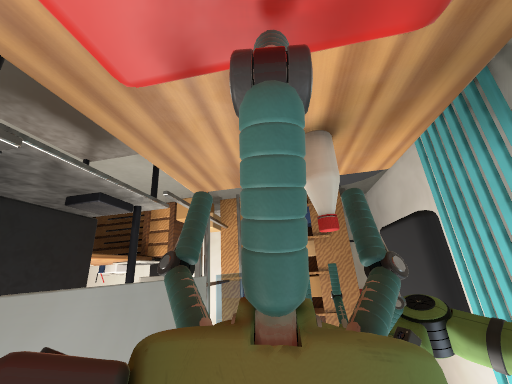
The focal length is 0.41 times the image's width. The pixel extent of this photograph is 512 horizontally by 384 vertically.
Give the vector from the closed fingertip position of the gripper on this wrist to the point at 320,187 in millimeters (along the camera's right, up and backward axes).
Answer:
(74, -12, -162)

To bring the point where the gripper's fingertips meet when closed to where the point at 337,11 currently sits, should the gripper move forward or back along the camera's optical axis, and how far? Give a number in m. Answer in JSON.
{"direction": "back", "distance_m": 0.045}

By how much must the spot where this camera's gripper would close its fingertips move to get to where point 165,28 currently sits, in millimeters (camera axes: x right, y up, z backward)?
(-47, 47, 43)

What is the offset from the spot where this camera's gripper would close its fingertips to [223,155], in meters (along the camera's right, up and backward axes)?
(-0.065, 0.043, -0.239)

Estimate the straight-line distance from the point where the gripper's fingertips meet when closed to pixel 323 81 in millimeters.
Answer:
156

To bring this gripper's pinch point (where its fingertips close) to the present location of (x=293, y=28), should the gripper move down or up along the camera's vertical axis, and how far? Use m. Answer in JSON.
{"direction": "up", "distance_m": 0.049}

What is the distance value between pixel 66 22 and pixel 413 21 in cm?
13.7

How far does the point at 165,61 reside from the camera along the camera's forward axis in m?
0.10

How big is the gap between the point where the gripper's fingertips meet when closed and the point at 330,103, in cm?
18.1

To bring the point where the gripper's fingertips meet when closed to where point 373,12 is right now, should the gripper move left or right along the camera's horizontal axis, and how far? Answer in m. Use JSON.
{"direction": "right", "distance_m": 0.035}

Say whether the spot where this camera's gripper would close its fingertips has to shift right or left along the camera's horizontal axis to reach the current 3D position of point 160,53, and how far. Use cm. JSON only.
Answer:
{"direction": "left", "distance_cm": 5.3}

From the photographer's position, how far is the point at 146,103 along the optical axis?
24.8cm

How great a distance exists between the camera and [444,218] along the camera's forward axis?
1.47 m

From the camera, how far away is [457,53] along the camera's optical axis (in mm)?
214

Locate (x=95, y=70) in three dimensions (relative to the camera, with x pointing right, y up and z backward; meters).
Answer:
(-0.147, 0.111, -0.205)

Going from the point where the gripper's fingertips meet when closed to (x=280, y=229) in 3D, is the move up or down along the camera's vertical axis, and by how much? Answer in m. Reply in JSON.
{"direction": "down", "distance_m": 0.025}

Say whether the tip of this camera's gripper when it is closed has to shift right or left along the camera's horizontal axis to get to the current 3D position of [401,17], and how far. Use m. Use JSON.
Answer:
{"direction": "right", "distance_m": 0.048}

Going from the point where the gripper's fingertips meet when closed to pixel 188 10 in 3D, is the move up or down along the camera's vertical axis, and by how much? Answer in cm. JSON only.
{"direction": "up", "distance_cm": 5.0}

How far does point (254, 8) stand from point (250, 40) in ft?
0.04
